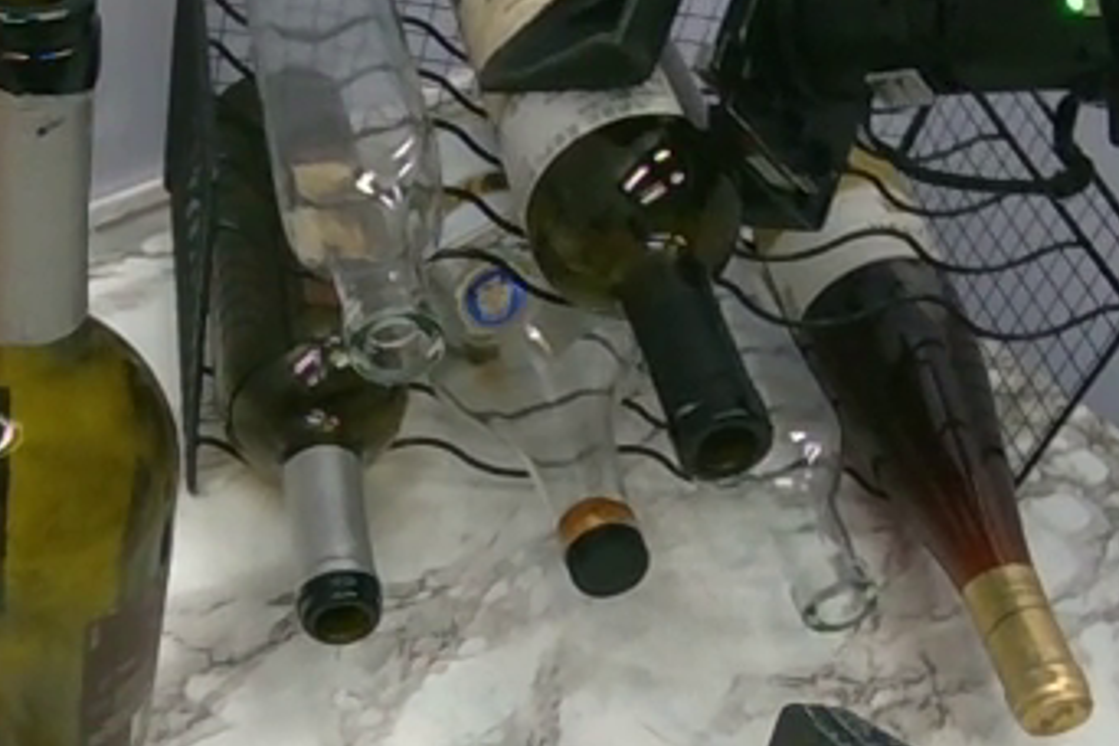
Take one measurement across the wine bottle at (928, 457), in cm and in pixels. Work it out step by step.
Actual size ≈ 6.0 cm
Edge pixels: (868, 484), (1003, 425)
Size in pixels = √((1003 − 868)² + (484 − 425)²) = 147 px
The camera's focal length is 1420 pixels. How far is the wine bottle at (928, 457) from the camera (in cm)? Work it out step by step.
Distance = focal length × actual size ÷ size in pixels = 1420 × 6.0 ÷ 147 = 58.0 cm
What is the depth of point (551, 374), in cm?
59.0
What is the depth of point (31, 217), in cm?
25.4
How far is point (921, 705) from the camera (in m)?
0.572
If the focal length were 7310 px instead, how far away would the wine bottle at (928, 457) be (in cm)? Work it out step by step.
Distance = focal length × actual size ÷ size in pixels = 7310 × 6.0 ÷ 147 = 298.4 cm
